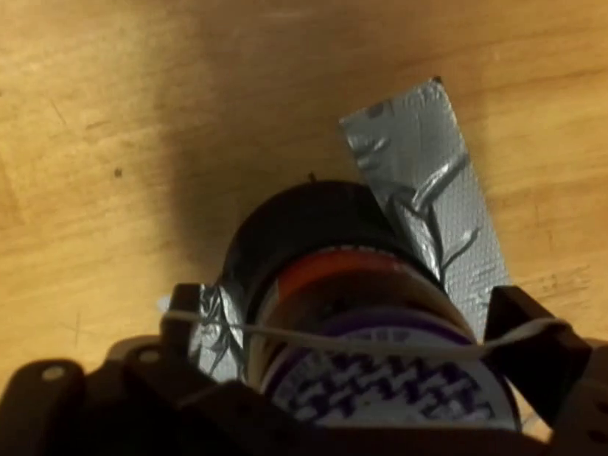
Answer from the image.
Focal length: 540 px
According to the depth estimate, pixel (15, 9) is 228 mm from the camera.
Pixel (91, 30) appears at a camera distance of 233 mm.
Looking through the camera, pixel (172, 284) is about 263 mm away.
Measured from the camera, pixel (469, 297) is 271 mm away.
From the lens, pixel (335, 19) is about 239 mm away.
